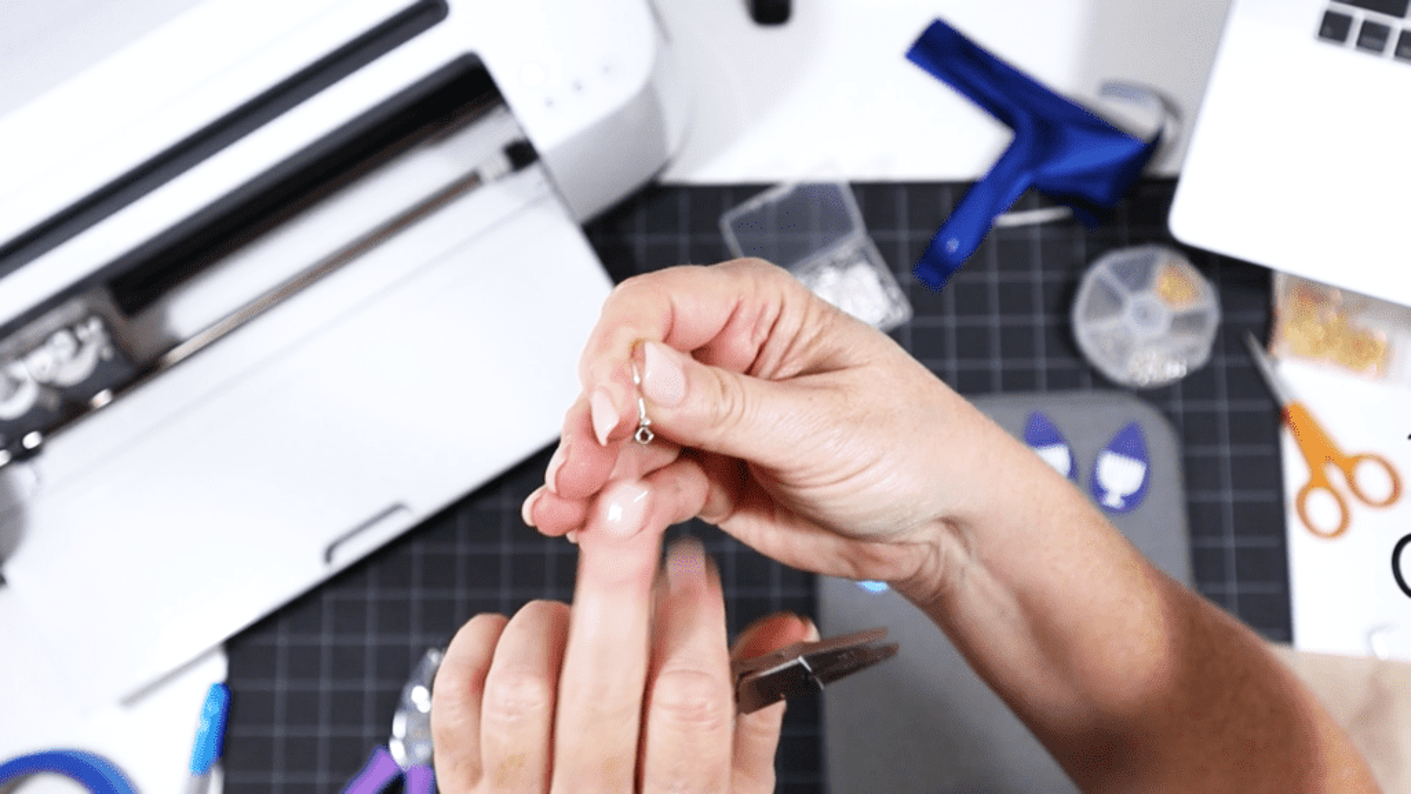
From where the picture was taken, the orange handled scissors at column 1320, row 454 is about 66.9 centimeters away.
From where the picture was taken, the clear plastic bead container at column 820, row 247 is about 70.5 centimeters away.
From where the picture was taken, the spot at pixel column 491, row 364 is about 62.6 centimeters away.
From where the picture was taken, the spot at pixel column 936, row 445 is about 47.5 centimeters away.
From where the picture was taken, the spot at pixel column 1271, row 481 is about 68.8 centimeters away.
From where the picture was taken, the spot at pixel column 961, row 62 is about 68.4 centimeters away.
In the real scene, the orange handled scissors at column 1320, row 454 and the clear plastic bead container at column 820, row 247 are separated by 29.3 centimeters, point to point.
